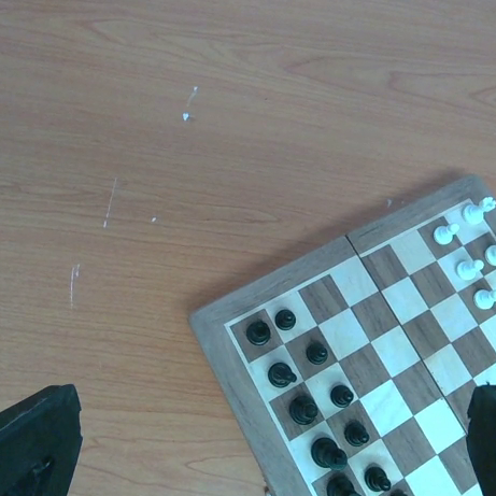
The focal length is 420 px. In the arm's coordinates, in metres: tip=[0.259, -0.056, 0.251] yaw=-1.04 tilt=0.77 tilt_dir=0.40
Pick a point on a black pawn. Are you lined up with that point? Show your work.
Black pawn: at (341, 492)
Where the gripper would land, going straight down: (237, 406)
Error right in the picture ≈ 0.070 m
Error up in the picture ≈ -0.055 m
Picture right, in the arm's axes = (cos(yaw), sin(yaw)) = (cos(-1.04), sin(-1.04)) = (0.506, -0.862)
Picture up, in the arm's axes = (-sin(yaw), cos(yaw)) = (0.862, 0.506)
Move = error right × picture right + error up × picture up = 0.070 × (0.506, -0.862) + (-0.055) × (0.862, 0.506) = (-0.012, -0.088) m
Goal = tip + move = (0.259, -0.056) + (-0.012, -0.088) = (0.247, -0.144) m
Length of the move = √((-0.012)² + (-0.088)²) = 0.089 m
Lined up (within 0.02 m)? 0.089 ≥ 0.02, so no
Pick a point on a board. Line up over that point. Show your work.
Board: at (379, 295)
Where the gripper would land, going straight down: (237, 406)
Error right in the picture ≈ 0.109 m
Error up in the picture ≈ 0.083 m
Picture right, in the arm's axes = (cos(yaw), sin(yaw)) = (cos(-1.04), sin(-1.04)) = (0.506, -0.862)
Picture up, in the arm's axes = (-sin(yaw), cos(yaw)) = (0.862, 0.506)
Move = error right × picture right + error up × picture up = 0.109 × (0.506, -0.862) + 0.083 × (0.862, 0.506) = (0.127, -0.052) m
Goal = tip + move = (0.259, -0.056) + (0.127, -0.052) = (0.386, -0.108) m
Length of the move = √(0.127² + (-0.052)²) = 0.137 m
Already lined up (within 0.02 m)? 0.137 ≥ 0.02, so no
